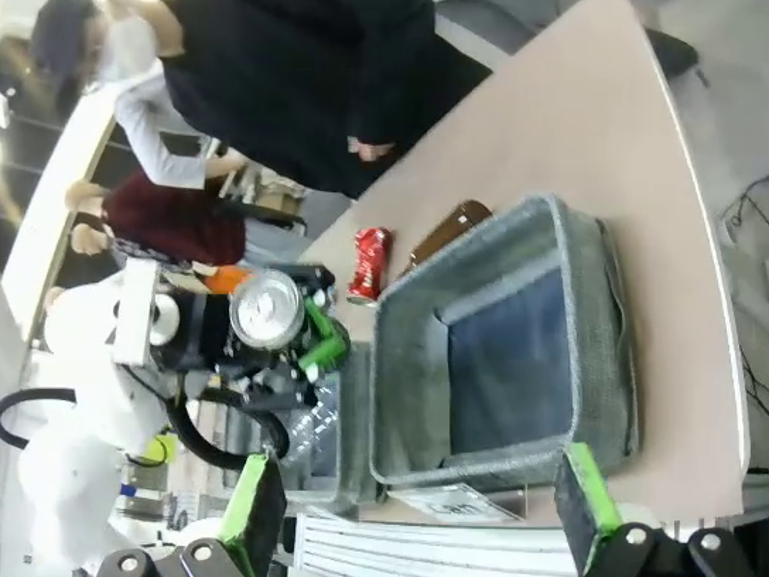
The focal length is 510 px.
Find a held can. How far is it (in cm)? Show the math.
Position in the image: (266, 310)
Opposite edges: (240, 339), (295, 284)
Apparent size = √((295 − 240)² + (339 − 284)²) = 78 px
Physical size ≈ 5.9 cm
Depth = focal length × physical size ÷ apparent size = 510 × 5.9 ÷ 78 = 38.6 cm
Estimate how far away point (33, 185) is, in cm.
415.4
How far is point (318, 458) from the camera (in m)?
0.829
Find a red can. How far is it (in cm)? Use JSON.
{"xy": [372, 265], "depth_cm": 79.1}
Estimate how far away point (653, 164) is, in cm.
41.1
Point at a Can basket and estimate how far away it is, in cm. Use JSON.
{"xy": [503, 361], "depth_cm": 51.9}
